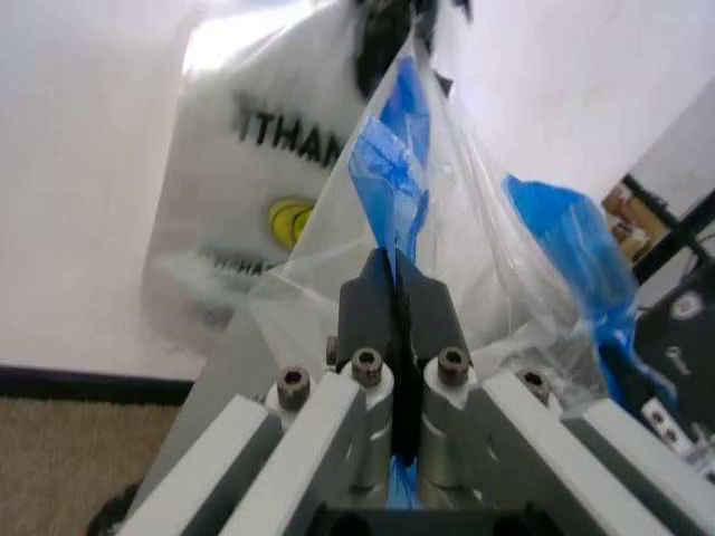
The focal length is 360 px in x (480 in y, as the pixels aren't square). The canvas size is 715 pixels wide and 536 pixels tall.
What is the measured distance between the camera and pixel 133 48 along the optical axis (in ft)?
1.023

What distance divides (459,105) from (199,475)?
442mm

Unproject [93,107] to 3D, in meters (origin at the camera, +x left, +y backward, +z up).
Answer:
(0.241, -0.329, 0.112)

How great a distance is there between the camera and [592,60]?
0.460 meters

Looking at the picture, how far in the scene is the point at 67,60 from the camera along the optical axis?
0.304 meters

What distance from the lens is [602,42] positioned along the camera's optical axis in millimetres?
448

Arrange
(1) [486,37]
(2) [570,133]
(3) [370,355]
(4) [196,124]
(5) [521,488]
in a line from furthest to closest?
(2) [570,133] → (1) [486,37] → (4) [196,124] → (3) [370,355] → (5) [521,488]

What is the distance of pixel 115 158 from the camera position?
360 mm

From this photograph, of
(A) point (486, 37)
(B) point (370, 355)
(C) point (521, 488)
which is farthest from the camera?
(A) point (486, 37)

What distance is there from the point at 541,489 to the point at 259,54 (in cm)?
32.6

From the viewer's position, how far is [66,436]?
0.514m

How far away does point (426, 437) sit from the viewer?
9.0 centimetres

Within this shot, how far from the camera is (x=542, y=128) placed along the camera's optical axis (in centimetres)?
50.2

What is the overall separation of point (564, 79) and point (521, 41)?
0.308 feet

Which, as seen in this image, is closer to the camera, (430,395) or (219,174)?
(430,395)

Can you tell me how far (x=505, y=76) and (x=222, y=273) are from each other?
15.11 inches

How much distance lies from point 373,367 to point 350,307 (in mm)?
25

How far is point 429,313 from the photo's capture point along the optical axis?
0.346ft

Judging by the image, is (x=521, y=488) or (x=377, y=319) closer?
(x=521, y=488)

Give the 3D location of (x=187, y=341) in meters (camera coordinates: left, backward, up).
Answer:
(0.215, -0.459, -0.068)

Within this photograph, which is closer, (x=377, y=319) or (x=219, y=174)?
(x=377, y=319)

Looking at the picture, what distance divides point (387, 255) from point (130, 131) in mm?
333

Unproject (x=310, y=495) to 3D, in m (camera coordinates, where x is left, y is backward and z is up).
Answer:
(0.008, -0.061, -0.029)
